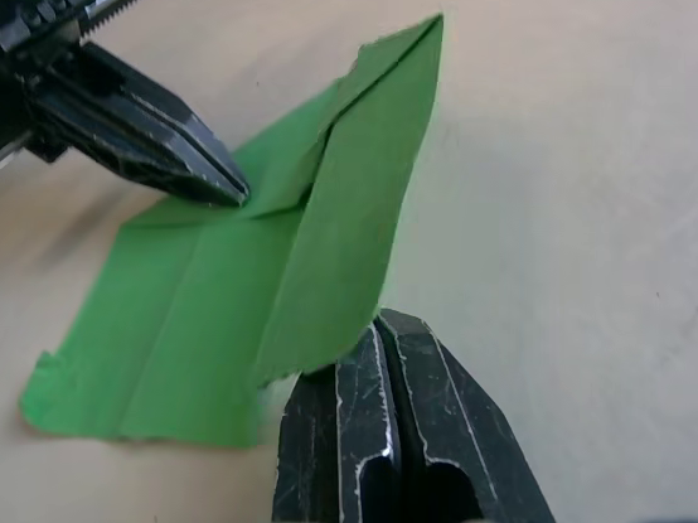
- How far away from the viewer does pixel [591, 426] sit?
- About 92 mm
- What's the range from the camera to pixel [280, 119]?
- About 184 mm
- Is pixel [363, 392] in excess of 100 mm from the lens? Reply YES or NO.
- NO
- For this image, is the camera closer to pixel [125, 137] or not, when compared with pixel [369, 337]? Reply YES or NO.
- NO
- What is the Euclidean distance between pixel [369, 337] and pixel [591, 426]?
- About 48 mm
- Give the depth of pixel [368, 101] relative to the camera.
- About 135 mm
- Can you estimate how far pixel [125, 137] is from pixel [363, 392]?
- About 127 mm
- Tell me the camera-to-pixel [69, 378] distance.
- About 145 mm
